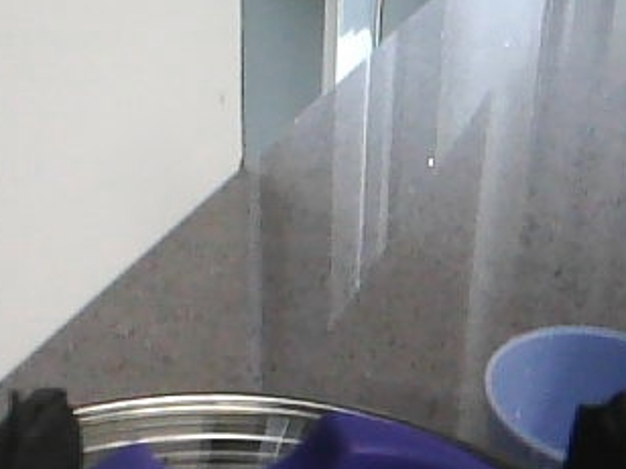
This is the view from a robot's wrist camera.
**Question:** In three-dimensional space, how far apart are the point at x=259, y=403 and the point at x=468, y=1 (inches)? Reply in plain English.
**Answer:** The point at x=259, y=403 and the point at x=468, y=1 are 42.9 inches apart.

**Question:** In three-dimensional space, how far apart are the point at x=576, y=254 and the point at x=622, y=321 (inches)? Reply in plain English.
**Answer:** The point at x=576, y=254 and the point at x=622, y=321 are 3.1 inches apart.

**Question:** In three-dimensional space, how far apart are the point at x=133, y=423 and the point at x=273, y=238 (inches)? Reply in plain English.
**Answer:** The point at x=133, y=423 and the point at x=273, y=238 are 19.0 inches apart.

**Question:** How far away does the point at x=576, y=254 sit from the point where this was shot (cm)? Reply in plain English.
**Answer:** From the viewpoint of this photo, the point at x=576, y=254 is 65.1 centimeters away.

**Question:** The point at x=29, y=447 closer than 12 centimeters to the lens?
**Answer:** yep

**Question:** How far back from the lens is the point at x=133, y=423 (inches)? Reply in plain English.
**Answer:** The range from the camera to the point at x=133, y=423 is 6.9 inches.

